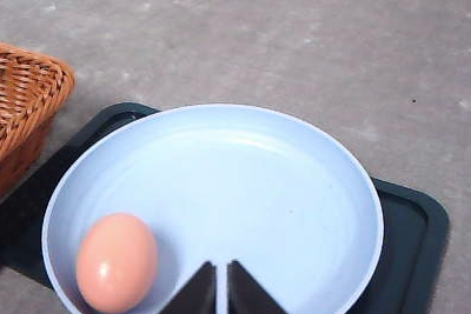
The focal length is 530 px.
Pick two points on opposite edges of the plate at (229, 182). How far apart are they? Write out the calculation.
Actual size ≈ 19.3 cm
Opposite edges: (49, 201), (377, 261)
Apparent size = √((377 - 49)² + (261 - 201)²) = 333 px
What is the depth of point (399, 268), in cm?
31.5
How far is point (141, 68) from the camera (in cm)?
48.5
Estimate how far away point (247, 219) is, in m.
0.340
